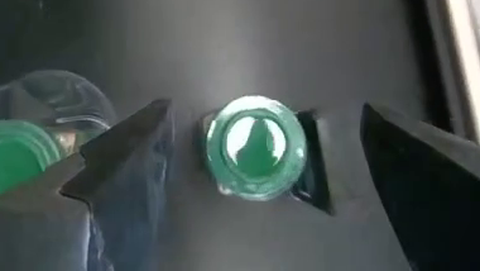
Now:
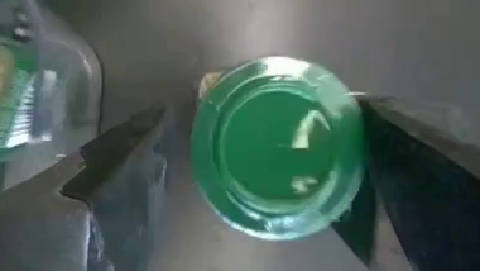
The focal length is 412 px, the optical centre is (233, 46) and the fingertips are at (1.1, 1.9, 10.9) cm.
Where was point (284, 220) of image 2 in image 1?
[266, 186]
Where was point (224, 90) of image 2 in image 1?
[218, 125]
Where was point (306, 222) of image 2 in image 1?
[278, 185]
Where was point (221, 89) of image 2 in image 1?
[216, 125]
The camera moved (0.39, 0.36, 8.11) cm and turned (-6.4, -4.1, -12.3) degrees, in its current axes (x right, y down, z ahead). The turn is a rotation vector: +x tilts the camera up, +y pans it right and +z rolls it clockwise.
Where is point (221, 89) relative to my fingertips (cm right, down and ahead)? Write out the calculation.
Same point in image 1: (216, 125)
Lens distortion: small
With the camera's turn undone = (216, 125) rotated by (6.4, 4.1, 12.3) degrees = (234, 76)
Parallax in x = 234 - 221 = 13 px
Pixels from centre = 234 - 233 = 1 px
Depth = (focal length * move right - pixels from centre * move ahead) / parallax = (412 * 0.39 - 1 * 8.11) / 13 = (160.68 - 8.11) / 13 = 152.57 / 13 = 11.7 cm
Right of the camera = (x - centre x) * depth / focal length = (221 - 233) * 11.7 / 412 = -0.3 cm
Down from the camera = (y - centre y) * depth / focal length = (89 - 46) * 11.7 / 412 = 1.2 cm
Offset = (right, down, depth) - fingertips = (-0.3, 1.2, 11.7) - (1.1, 1.9, 10.9) = (-1.4, -0.7, 0.8) cm
Would closing now pinch that exact spot? maybe
